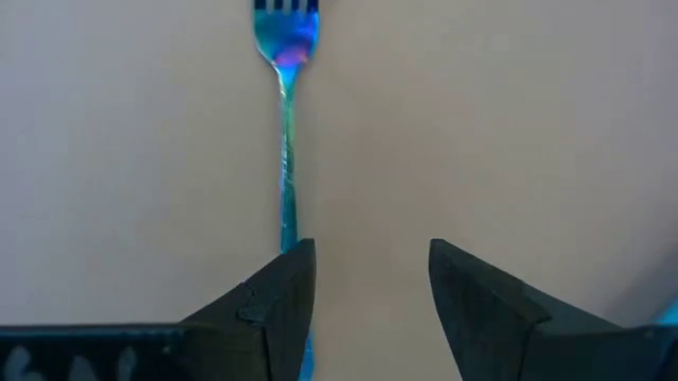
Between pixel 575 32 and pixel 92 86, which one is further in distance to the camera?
pixel 575 32

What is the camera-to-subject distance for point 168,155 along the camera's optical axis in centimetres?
12.7

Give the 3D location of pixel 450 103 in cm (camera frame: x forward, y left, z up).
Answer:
(14.9, -4.7, 3.9)

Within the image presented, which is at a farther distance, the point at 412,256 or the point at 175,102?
the point at 412,256

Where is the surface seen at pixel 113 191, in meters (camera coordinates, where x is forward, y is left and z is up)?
(0.124, 0.083, 0.001)

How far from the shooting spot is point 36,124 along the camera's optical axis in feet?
0.385

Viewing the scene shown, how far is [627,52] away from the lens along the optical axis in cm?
16.6

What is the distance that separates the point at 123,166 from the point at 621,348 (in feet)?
0.471

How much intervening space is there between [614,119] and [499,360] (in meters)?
0.161

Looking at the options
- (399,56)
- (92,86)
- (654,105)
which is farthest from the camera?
(654,105)

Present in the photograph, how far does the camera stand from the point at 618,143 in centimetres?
16.9

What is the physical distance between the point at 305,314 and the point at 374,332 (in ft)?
0.234

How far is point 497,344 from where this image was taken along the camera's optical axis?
2.67 inches

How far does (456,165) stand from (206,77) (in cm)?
10.9

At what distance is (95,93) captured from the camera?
0.395ft

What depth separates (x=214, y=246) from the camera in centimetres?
13.3

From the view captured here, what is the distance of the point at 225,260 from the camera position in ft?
0.441
